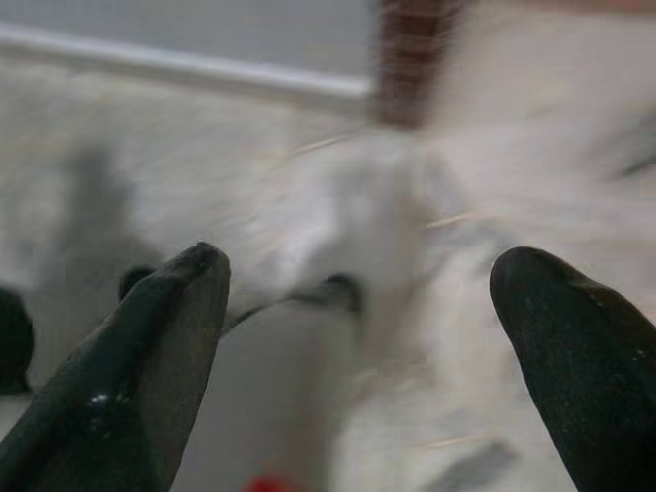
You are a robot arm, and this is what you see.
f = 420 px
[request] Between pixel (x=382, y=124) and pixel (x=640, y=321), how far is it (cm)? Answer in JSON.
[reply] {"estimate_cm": 56.5}
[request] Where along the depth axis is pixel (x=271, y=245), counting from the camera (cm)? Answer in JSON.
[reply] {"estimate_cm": 63.7}
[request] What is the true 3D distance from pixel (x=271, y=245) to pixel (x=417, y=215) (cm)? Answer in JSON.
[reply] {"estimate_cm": 22.7}
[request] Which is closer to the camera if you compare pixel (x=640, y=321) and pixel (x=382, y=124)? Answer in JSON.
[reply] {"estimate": "pixel (x=640, y=321)"}
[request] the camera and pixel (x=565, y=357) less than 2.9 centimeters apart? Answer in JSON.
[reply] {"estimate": false}
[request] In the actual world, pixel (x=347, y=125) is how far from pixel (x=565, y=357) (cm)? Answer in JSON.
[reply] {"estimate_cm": 57.8}
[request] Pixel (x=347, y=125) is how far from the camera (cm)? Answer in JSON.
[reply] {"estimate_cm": 61.7}
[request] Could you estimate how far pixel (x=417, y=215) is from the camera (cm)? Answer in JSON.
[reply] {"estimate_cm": 61.5}
